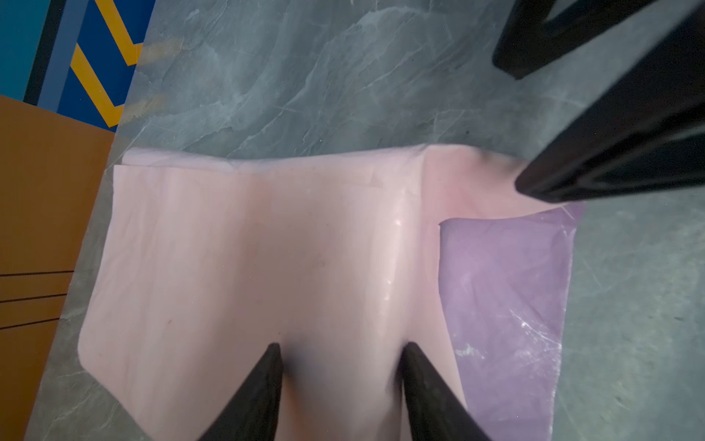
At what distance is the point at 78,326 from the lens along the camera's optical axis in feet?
1.078

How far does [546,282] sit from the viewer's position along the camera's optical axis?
0.123 metres

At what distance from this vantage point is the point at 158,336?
0.131 meters

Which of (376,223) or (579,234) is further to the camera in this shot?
(579,234)

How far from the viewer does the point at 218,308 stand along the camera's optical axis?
0.371 ft

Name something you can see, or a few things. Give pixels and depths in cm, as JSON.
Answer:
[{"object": "paper", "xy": [248, 248], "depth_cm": 10.8}]

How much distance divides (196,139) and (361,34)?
0.188 meters

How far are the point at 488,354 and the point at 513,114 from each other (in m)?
0.122

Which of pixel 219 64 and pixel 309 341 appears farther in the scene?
pixel 219 64

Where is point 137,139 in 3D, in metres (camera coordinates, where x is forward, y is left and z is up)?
(0.311, 0.260, 0.092)

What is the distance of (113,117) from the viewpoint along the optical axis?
0.343 meters

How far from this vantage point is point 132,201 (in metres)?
0.154

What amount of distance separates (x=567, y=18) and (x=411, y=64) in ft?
0.322

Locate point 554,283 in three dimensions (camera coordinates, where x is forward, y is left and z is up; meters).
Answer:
(0.122, -0.104, -0.031)

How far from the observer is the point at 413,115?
0.527 ft

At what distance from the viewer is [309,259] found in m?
0.091

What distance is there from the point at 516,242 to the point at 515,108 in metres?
0.069

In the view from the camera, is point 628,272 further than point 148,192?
No
